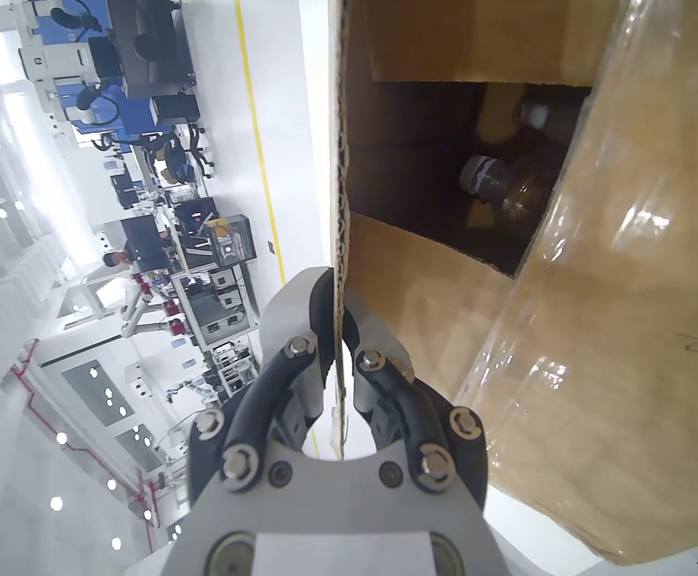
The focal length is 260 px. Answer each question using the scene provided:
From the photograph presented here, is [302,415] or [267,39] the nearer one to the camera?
[302,415]

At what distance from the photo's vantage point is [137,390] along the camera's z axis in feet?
16.974

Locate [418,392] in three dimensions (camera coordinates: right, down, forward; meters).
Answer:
(0.024, 0.031, 0.079)

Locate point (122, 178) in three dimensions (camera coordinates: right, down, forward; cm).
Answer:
(-341.2, -176.4, 390.6)

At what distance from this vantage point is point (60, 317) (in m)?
4.598

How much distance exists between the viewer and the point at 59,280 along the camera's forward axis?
4.595 metres

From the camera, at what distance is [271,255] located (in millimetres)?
2510

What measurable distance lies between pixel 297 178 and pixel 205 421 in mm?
1770

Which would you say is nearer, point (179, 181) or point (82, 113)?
point (82, 113)

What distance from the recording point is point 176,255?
2.951m

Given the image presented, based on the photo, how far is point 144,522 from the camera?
5.128 m

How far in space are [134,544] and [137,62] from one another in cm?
782.5

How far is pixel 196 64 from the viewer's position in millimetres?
2473

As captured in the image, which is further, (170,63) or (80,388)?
(80,388)

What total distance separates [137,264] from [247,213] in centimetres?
149.8

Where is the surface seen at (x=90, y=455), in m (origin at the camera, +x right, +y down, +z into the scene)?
(-5.097, 3.371, 4.877)

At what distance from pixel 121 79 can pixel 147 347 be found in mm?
4460

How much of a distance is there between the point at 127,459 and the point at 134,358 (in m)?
2.623

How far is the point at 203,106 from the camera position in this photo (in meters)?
2.696

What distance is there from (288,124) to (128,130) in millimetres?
2803

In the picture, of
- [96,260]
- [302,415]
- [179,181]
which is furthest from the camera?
[96,260]

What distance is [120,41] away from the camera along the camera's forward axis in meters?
2.122

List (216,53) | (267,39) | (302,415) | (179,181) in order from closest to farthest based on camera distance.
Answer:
(302,415) < (267,39) < (216,53) < (179,181)
